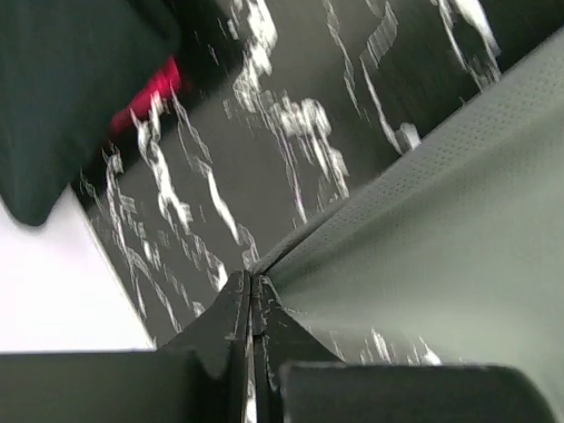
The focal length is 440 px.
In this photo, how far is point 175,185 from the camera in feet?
1.13

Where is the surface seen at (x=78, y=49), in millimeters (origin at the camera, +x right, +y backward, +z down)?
(-134, -283, -107)

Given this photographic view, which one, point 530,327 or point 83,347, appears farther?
point 83,347

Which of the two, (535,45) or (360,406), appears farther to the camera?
(535,45)

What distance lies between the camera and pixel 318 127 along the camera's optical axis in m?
0.28

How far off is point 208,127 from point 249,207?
0.218ft

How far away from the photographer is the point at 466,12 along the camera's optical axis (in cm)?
23.2

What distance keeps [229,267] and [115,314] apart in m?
0.16

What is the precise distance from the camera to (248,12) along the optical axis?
0.949 ft

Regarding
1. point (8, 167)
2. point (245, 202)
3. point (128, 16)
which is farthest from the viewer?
point (8, 167)

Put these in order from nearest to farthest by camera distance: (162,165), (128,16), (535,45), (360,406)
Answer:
(360,406), (535,45), (128,16), (162,165)

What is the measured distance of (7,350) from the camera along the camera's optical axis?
351 mm

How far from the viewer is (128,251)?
1.259 ft

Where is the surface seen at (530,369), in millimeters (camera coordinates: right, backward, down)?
(138, -242, 88)

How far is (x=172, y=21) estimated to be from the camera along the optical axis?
0.29 meters

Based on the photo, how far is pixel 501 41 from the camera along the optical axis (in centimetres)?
22.7

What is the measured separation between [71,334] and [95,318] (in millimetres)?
29

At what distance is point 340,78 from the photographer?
0.882 ft

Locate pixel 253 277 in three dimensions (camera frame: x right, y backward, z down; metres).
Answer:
(-0.010, -0.140, 0.022)

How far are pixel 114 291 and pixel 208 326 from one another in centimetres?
34.7

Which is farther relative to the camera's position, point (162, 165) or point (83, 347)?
point (83, 347)

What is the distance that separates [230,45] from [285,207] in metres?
0.12
